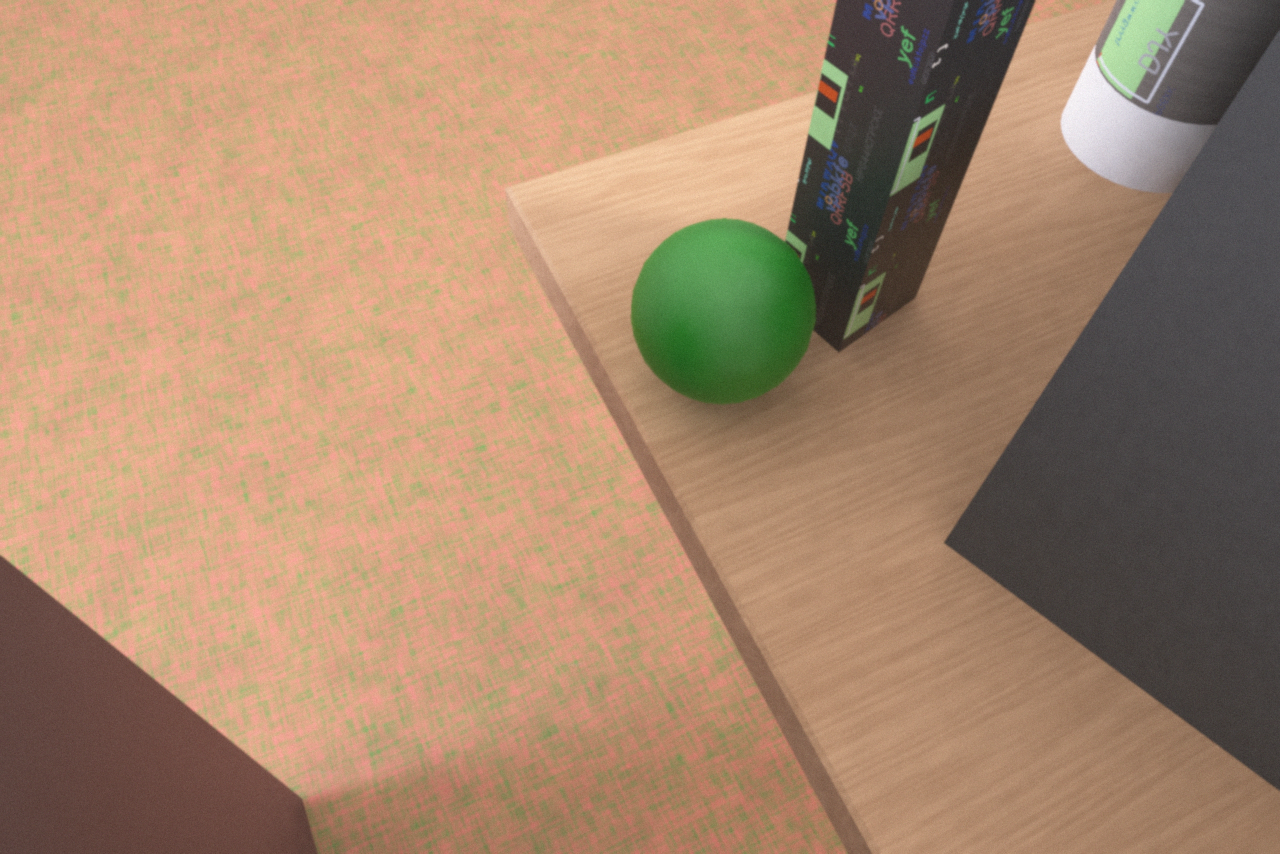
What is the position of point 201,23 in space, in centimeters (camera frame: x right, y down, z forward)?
(-74.2, -68.3, 167.9)

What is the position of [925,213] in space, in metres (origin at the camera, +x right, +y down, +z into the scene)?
(0.105, -0.078, 0.363)

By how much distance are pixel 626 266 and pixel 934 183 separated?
0.448ft

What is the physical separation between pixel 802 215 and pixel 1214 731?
225 millimetres

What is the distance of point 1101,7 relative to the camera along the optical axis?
534mm

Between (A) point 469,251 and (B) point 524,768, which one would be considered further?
(A) point 469,251

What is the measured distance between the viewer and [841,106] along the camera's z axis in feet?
1.071

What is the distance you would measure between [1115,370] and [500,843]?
0.905 meters

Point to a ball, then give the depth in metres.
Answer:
(723,311), 0.339 metres

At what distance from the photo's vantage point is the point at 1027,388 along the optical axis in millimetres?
400

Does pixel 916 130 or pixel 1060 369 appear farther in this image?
pixel 916 130

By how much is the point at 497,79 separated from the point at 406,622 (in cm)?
93.3

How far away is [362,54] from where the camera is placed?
64.82 inches

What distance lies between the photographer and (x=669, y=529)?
3.924ft

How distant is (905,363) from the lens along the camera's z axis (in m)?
0.405

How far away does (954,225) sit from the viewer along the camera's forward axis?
44.7 centimetres

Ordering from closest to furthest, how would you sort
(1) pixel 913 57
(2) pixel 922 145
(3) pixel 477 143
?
(1) pixel 913 57 < (2) pixel 922 145 < (3) pixel 477 143

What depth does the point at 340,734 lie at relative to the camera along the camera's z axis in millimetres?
1058
